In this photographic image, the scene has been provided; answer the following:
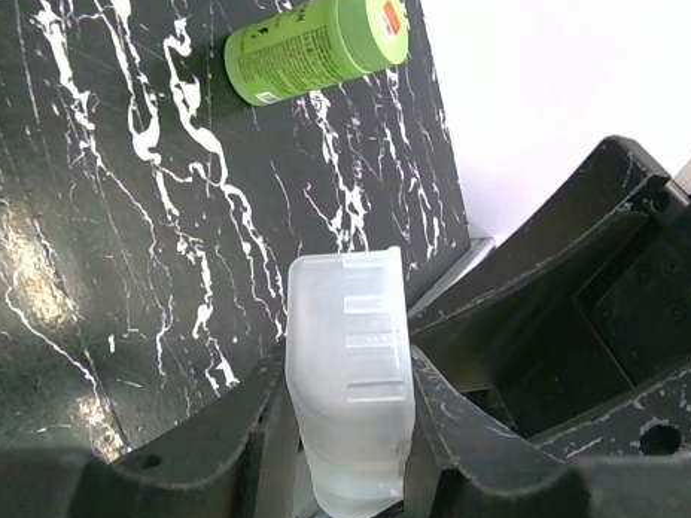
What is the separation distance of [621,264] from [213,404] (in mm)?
133

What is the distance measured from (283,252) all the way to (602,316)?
25.8cm

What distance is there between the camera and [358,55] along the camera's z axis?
0.330 meters

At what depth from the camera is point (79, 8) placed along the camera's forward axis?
0.288 meters

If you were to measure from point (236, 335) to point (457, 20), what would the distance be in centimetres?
50.6

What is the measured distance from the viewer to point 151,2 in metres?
0.326

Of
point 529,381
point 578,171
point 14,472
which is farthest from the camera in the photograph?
point 529,381

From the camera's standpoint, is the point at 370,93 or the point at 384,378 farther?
the point at 370,93

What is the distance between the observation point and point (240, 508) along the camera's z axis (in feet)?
0.217

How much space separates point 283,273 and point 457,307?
0.786 ft

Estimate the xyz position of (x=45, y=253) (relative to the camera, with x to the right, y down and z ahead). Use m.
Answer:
(-0.135, -0.002, 0.261)

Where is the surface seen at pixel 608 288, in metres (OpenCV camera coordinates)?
(0.082, 0.009, 0.179)

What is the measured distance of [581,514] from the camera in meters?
0.035

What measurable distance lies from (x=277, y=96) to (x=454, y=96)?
395 millimetres

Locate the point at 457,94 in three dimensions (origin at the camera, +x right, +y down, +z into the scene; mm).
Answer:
(138, -202, 718)

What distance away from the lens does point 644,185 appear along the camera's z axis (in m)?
0.161

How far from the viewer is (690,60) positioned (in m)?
0.599

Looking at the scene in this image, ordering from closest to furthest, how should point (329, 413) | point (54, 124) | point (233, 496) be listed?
1. point (233, 496)
2. point (329, 413)
3. point (54, 124)

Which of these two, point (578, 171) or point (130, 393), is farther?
point (130, 393)

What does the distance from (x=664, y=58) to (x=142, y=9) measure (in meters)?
0.537

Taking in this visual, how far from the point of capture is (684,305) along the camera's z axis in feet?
0.521

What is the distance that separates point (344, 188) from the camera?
1.577ft

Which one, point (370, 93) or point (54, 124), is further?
point (370, 93)
